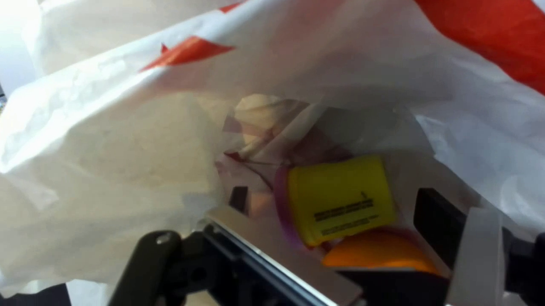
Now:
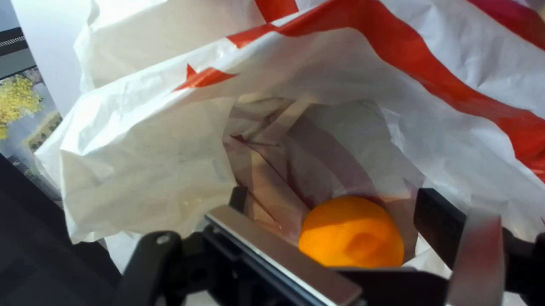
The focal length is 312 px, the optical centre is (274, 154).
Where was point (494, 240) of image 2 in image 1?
on the gripper
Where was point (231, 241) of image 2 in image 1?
on the gripper
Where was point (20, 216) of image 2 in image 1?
out of view
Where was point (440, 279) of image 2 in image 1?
on the gripper
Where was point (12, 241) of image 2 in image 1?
out of view
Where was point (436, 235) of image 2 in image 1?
on the gripper
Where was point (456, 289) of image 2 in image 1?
on the gripper
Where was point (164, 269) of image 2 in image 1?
on the gripper
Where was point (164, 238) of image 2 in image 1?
on the gripper
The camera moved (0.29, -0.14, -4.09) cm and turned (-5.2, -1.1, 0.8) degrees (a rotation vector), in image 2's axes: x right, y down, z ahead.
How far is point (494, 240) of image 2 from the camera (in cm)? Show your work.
Same point in image 1: it moves with the camera, so can't triangulate
Depth by eye ≈ 10.3 cm
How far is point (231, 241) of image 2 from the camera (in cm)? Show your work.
Same point in image 1: it moves with the camera, so can't triangulate
Depth by eye ≈ 10.3 cm
